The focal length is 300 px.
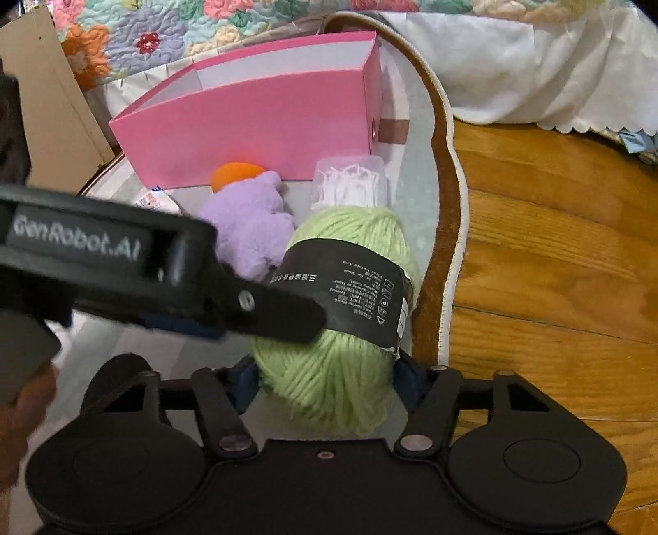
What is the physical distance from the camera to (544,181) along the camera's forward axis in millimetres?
258

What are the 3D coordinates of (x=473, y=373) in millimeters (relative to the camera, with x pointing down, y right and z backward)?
(54, 91, -166)

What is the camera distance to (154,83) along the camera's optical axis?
15.99 inches

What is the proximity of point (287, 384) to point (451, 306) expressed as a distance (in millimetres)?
130

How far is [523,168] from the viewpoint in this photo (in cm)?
27.2

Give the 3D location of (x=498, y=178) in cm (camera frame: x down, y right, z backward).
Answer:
(-10.9, 17.8, -26.4)

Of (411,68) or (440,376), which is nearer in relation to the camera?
(440,376)

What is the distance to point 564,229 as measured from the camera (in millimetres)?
218

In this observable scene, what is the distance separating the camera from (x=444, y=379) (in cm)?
8.4

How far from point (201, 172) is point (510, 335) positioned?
1.048 feet

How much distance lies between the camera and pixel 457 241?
8.61 inches

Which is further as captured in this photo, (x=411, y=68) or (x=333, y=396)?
(x=411, y=68)

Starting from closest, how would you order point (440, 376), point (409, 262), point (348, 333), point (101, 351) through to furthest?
point (440, 376)
point (348, 333)
point (409, 262)
point (101, 351)

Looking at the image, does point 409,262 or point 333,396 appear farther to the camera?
point 409,262

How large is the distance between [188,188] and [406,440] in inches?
13.38

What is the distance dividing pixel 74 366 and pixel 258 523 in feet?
0.89

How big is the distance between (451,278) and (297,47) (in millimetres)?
359

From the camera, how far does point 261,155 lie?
265 mm

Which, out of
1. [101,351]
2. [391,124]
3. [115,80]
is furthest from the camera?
[115,80]

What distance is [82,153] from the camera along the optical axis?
38.2cm

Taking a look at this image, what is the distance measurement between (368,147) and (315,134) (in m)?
0.05

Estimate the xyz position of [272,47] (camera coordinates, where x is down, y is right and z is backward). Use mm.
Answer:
(-326, -71, -324)

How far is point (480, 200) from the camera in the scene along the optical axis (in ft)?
0.82
